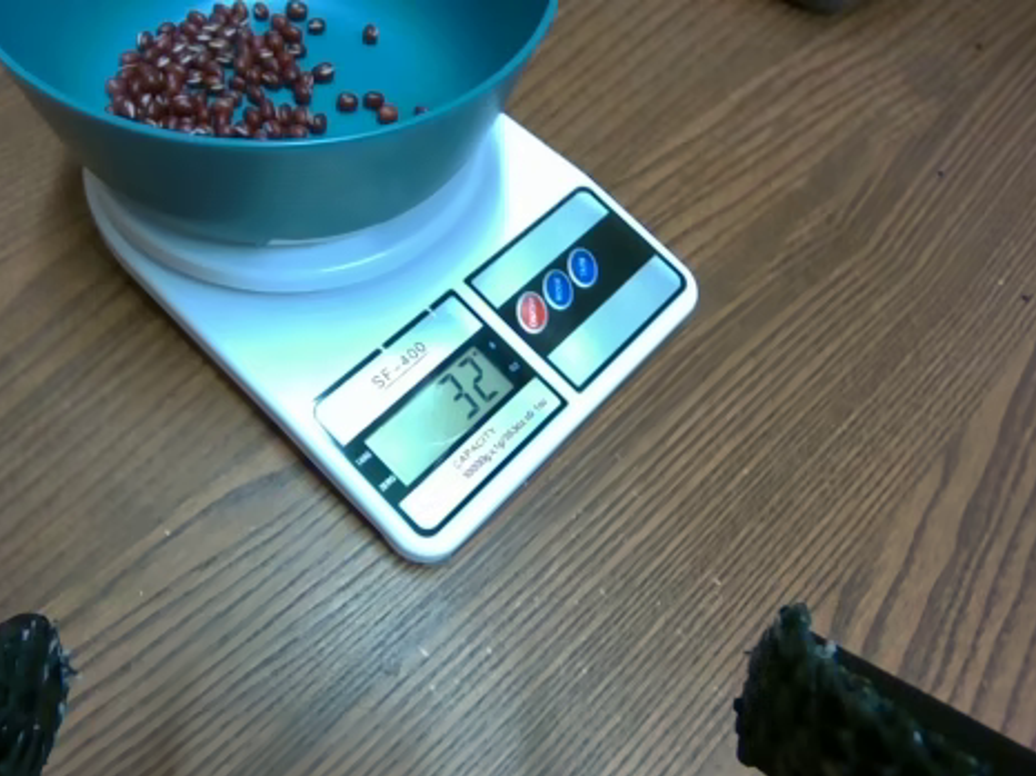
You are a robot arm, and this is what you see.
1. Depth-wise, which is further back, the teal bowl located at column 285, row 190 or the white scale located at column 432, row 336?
The white scale
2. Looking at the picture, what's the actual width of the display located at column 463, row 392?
1.9 centimetres
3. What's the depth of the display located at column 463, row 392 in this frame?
23.5 centimetres
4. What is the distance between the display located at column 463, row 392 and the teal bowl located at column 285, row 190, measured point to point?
8.7 centimetres
